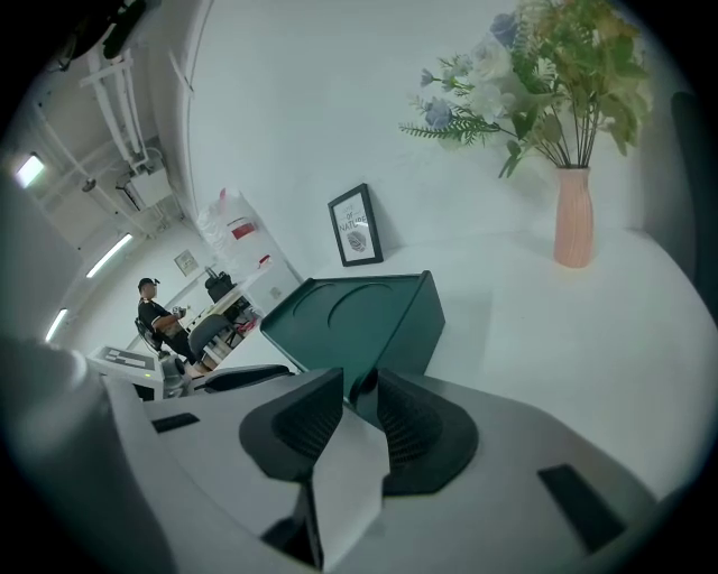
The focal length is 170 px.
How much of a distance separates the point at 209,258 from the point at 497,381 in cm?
504.3

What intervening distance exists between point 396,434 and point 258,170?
34.40 inches

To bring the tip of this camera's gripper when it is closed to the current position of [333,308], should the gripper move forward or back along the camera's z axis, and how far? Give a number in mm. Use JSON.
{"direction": "forward", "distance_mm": 103}

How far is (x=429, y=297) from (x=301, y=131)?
54.4 cm

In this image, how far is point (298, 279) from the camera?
3.289 ft

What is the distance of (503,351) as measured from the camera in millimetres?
131

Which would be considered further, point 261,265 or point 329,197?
point 261,265

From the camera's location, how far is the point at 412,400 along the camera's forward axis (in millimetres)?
68

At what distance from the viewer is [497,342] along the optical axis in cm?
14.1

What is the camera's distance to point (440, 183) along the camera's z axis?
0.970 feet

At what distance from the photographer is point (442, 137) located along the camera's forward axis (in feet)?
0.546

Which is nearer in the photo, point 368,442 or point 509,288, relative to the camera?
point 368,442

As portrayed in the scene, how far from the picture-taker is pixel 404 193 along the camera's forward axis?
1.159 feet

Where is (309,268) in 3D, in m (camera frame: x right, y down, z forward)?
(-0.259, -0.080, 0.842)

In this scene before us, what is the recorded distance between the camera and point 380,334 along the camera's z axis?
5.42 inches

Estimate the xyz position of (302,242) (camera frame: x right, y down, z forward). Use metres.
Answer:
(-0.258, -0.186, 0.729)

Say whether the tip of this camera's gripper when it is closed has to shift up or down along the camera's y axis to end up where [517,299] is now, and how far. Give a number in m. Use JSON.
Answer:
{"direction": "up", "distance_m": 0.034}

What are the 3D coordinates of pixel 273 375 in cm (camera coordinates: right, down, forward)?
(-9.7, 10.2, 16.6)

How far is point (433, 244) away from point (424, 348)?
28.9 centimetres

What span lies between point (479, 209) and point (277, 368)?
0.426 metres

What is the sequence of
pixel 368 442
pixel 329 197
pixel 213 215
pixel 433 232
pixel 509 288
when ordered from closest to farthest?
pixel 368 442
pixel 509 288
pixel 433 232
pixel 329 197
pixel 213 215

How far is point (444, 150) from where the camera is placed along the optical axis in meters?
0.250

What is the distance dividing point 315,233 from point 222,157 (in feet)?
2.566

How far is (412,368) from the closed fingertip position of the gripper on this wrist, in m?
0.069

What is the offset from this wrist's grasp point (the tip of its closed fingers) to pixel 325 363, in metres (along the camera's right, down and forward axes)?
(-0.022, 0.015, 0.030)

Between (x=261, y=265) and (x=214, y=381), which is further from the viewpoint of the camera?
(x=261, y=265)

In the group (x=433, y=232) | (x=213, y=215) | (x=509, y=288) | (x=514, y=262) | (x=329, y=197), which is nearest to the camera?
(x=509, y=288)
